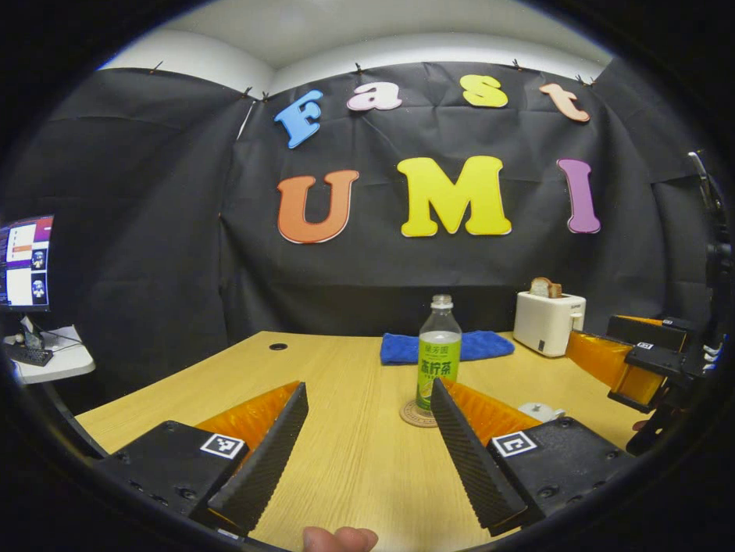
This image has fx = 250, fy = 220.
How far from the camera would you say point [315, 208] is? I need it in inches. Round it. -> The camera is 31 in from point [315, 208].
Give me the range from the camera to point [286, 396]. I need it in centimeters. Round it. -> Depth: 12 cm.
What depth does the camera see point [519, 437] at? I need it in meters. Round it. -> I'd say 0.06 m.
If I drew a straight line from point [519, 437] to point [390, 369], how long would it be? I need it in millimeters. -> Roughly 467 mm.
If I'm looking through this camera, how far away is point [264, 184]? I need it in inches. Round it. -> 33 in, roughly.
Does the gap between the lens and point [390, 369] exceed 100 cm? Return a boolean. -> False
